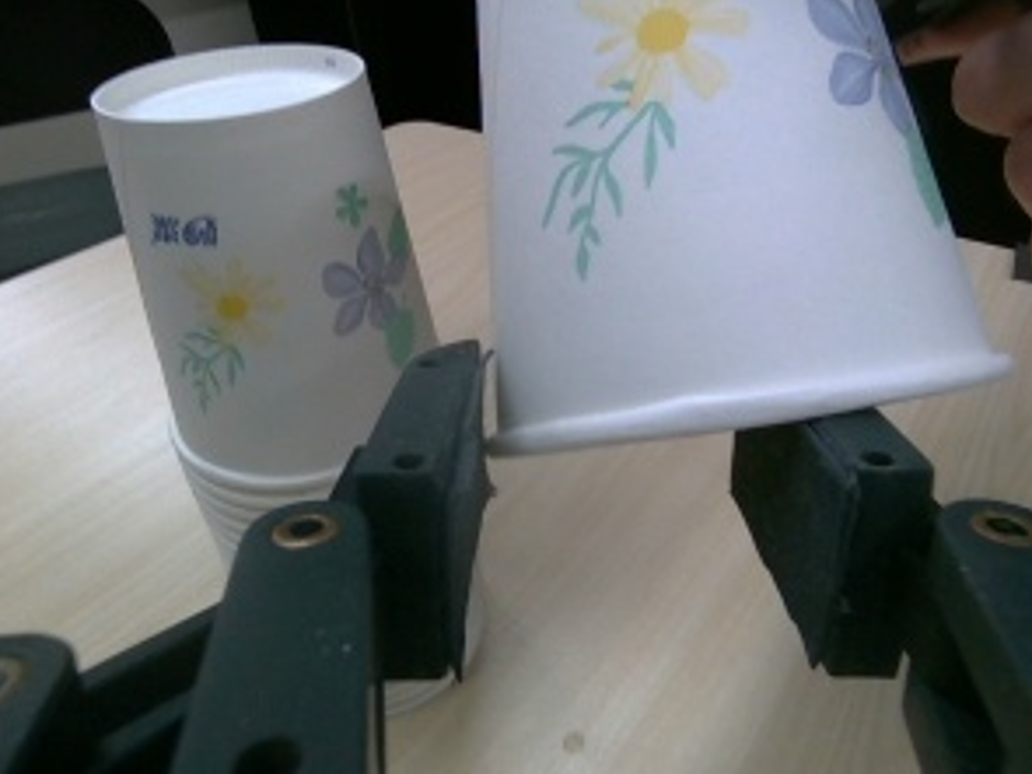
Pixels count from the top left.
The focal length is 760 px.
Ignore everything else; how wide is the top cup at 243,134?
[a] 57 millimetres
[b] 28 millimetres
a
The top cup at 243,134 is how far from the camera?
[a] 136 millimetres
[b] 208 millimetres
a
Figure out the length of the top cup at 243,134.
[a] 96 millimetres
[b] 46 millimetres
a
